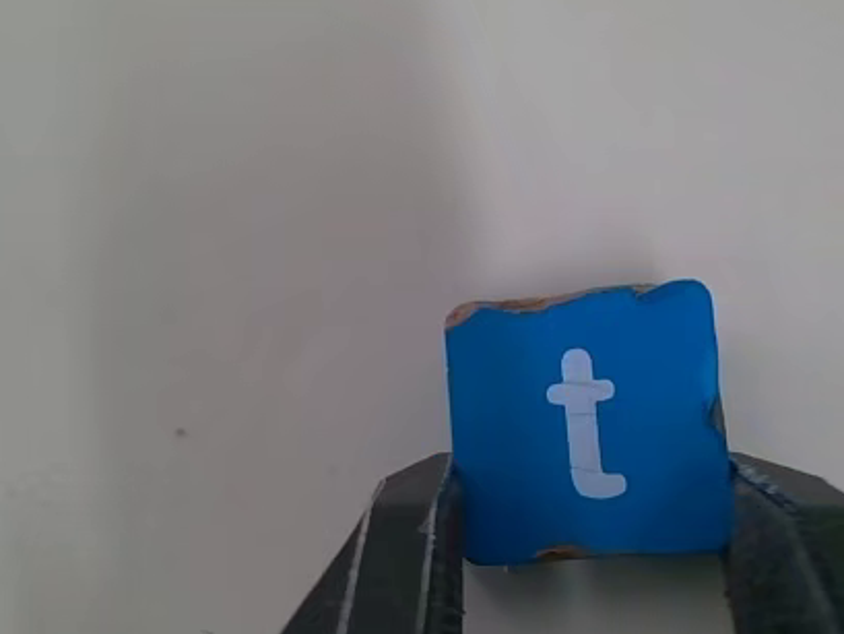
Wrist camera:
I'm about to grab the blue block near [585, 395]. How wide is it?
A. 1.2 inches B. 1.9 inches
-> A
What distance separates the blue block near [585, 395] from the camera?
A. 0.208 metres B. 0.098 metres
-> B
